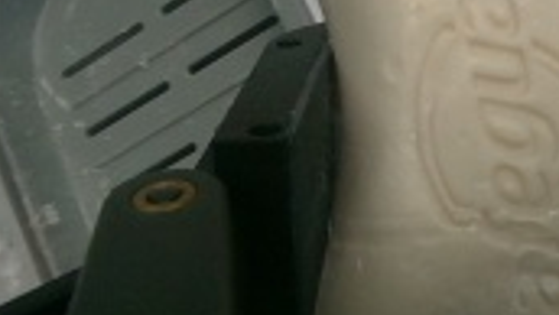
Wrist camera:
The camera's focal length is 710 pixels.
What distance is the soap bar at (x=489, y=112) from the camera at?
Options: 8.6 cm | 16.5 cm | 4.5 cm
8.6 cm
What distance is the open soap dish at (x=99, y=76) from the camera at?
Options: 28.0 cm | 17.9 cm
17.9 cm
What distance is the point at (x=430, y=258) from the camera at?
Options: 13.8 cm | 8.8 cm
8.8 cm
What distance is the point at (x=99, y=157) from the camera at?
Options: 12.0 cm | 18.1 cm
18.1 cm
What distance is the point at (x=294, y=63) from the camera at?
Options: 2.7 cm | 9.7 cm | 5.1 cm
9.7 cm
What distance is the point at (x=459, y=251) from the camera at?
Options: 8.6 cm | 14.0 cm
8.6 cm
